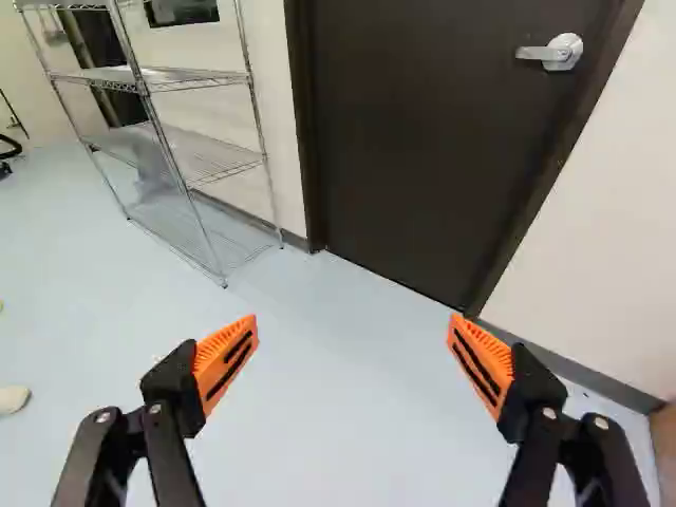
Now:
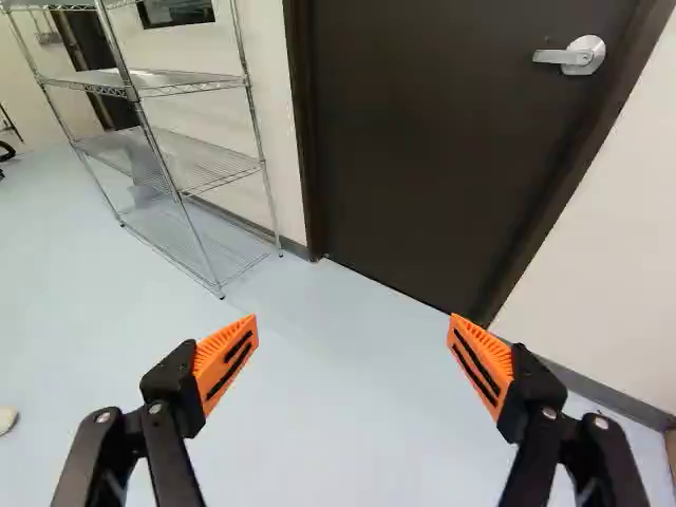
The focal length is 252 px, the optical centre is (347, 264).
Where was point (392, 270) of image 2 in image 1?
[388, 261]
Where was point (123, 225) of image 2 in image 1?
[129, 219]
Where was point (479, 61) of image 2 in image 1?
[466, 59]
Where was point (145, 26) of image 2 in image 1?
[151, 25]
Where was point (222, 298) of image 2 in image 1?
[225, 287]
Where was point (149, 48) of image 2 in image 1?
[155, 46]
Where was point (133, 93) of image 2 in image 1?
[143, 88]
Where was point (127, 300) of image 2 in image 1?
[134, 288]
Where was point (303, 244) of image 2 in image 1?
[303, 236]
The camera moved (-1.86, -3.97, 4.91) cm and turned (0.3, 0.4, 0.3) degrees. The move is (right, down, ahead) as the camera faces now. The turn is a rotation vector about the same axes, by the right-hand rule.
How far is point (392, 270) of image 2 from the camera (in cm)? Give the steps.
Same point in image 1: (388, 261)
Lens distortion: small
Without the rotation = (388, 261) rotated by (-0.3, -0.4, -0.3) degrees = (386, 262)
Disparity in y = 262 - 270 = -8 px, too small to triangulate
Depth by eye: about 122.1 cm
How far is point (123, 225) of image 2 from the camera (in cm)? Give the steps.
Same point in image 1: (129, 219)
Lens distortion: small
Without the rotation = (129, 219) rotated by (-0.3, -0.4, -0.3) degrees = (126, 221)
Disparity in y = 221 - 225 = -4 px, too small to triangulate
Depth by eye: about 168.7 cm
